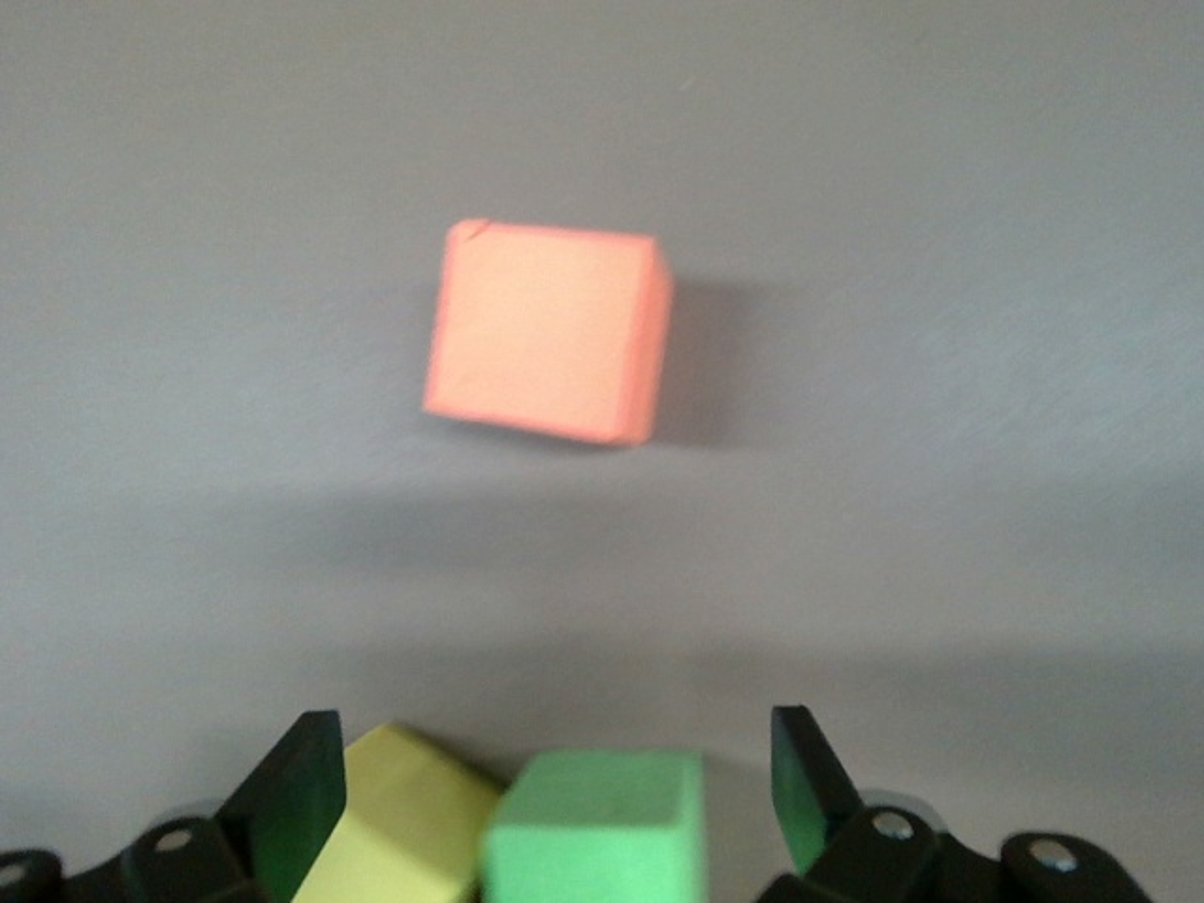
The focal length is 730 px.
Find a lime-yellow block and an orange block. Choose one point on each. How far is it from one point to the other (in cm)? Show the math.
Lime-yellow block: pixel (403, 841), depth ~ 23.2 cm
Orange block: pixel (554, 315), depth ~ 21.4 cm
Gap across the image ~ 17.3 cm
Depth gap = 23.2 - 21.4 = 1.8 cm
Total distance = sqrt(gap across the image**2 + depth gap**2) = sqrt(17.3**2 + 1.8**2) = 17.4 cm
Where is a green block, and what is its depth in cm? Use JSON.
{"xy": [595, 826], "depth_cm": 21.4}
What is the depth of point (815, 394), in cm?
25.7
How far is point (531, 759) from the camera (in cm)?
27.9
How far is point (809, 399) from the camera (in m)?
0.26
